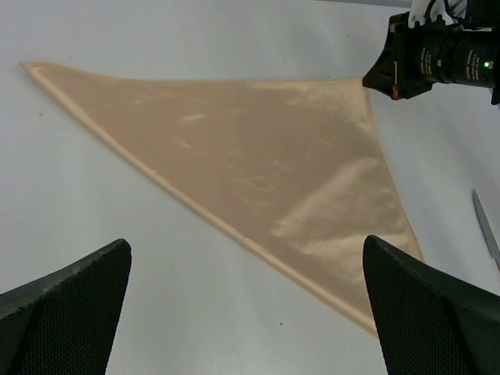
Is the beige cloth near (276,161) left or right of the robot hand?
Answer:
Compared with the jaws, the beige cloth near (276,161) is off to the right.
What's the remaining forward stroke to the beige cloth near (276,161)? No need to be exact.
Answer:
The forward distance from the fingertips along the gripper's axis to the beige cloth near (276,161) is 11 inches.
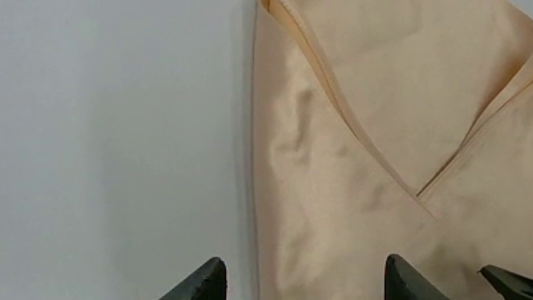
Is the beige cloth near (411,139) left or right of the robot hand?
Answer:
Compared with the jaws, the beige cloth near (411,139) is off to the right.
What's the remaining forward stroke to the beige cloth near (411,139)? No need to be exact.
Answer:
The forward distance from the fingertips along the gripper's axis to the beige cloth near (411,139) is 7 inches.
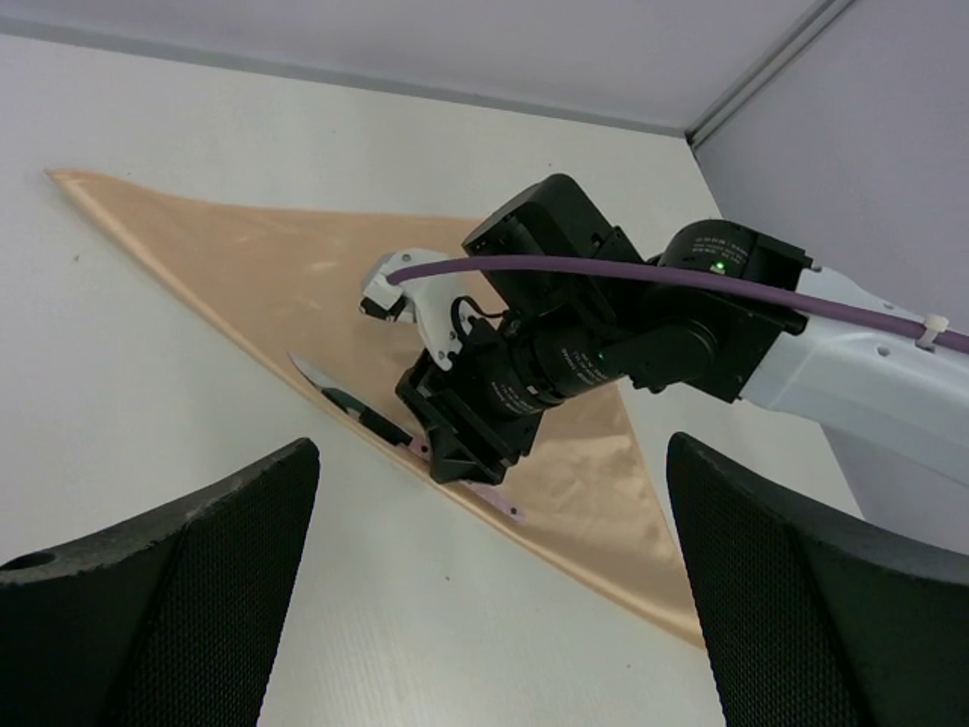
Is the beige cloth near (270,276) left or right of the robot hand?
Answer:
Compared with the jaws, the beige cloth near (270,276) is off to the left.
What's the remaining forward stroke to the beige cloth near (270,276)? No need to be exact.
Answer:
The forward distance from the fingertips along the gripper's axis to the beige cloth near (270,276) is 11 inches.
